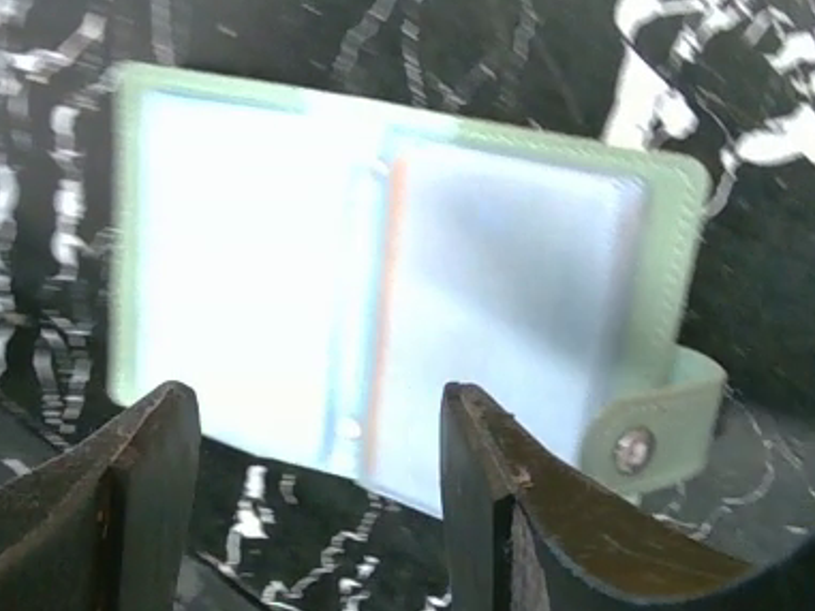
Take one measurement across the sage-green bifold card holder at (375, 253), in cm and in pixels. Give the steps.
Physical size ≈ 9.8 cm
Edges: (375, 490), (441, 115)
Size in pixels = √((441 - 375)² + (490 - 115)²) = 381 px
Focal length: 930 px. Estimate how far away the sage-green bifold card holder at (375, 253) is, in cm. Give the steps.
Depth = focal length · physical size / size in pixels = 930 · 9.8 / 381 = 23.9 cm
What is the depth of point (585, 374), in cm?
20.5
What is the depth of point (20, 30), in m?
0.29
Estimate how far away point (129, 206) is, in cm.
27.0
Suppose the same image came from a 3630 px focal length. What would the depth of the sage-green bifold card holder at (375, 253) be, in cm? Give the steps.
Depth = focal length · physical size / size in pixels = 3630 · 9.8 / 381 = 93.4 cm
